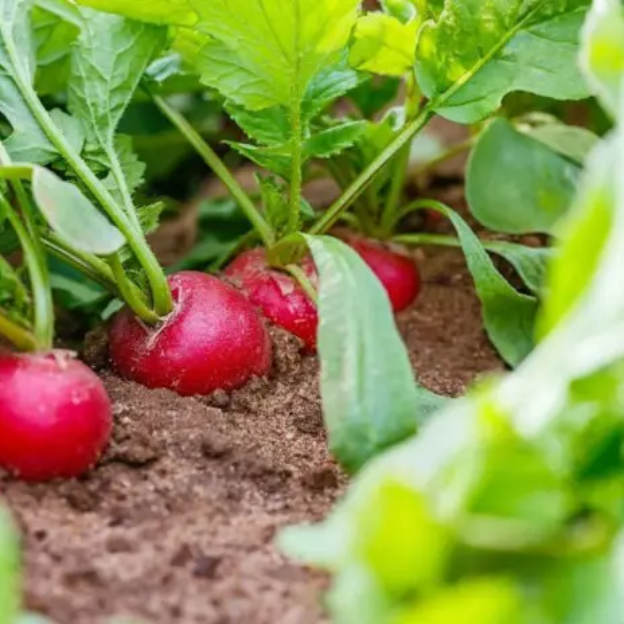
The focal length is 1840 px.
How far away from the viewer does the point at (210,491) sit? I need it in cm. Roughly 35.3 cm
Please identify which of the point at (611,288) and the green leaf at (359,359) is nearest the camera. The point at (611,288)
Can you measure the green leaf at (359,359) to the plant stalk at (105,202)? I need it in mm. Roughly 76 mm
